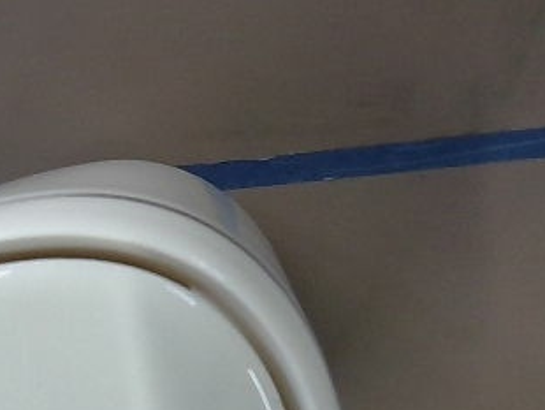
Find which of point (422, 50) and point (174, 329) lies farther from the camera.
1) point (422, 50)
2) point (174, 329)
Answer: 1)
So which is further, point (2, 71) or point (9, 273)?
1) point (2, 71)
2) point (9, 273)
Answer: 1)
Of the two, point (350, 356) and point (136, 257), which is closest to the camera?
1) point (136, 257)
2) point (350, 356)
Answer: 1)
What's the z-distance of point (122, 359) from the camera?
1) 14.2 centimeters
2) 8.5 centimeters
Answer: 1)
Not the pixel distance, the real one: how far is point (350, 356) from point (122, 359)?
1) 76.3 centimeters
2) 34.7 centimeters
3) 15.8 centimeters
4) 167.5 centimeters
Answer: 3)
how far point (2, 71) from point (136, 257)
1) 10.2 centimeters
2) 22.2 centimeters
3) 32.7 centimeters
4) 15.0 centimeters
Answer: 4)
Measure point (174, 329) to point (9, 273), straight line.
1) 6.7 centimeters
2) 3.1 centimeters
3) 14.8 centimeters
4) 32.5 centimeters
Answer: 2)
